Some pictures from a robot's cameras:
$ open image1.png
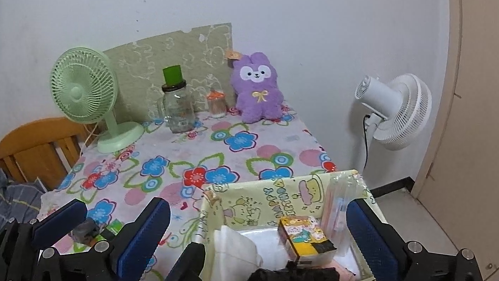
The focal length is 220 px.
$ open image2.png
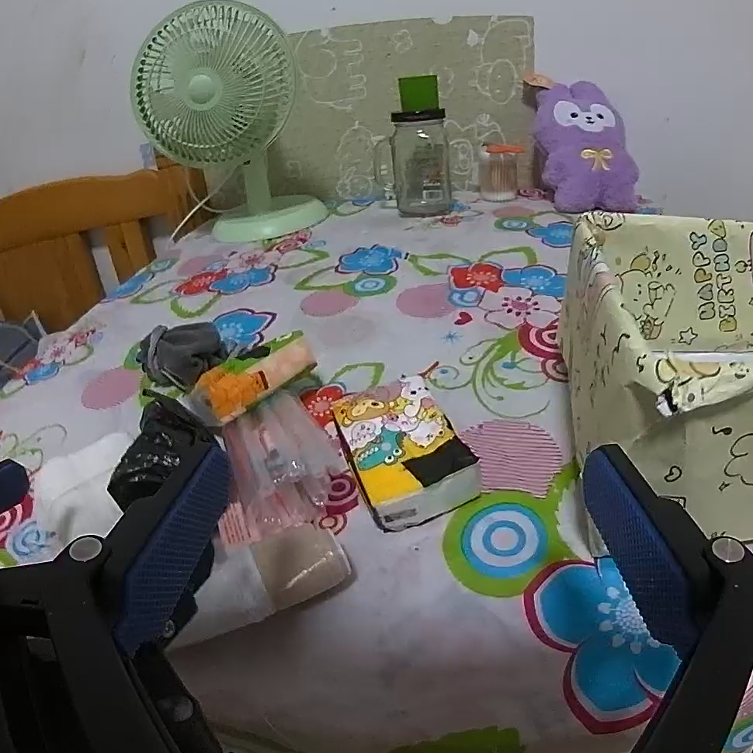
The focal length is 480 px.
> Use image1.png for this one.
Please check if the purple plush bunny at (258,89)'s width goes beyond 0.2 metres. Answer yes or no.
no
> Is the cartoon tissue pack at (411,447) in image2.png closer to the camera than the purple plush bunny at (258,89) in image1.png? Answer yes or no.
yes
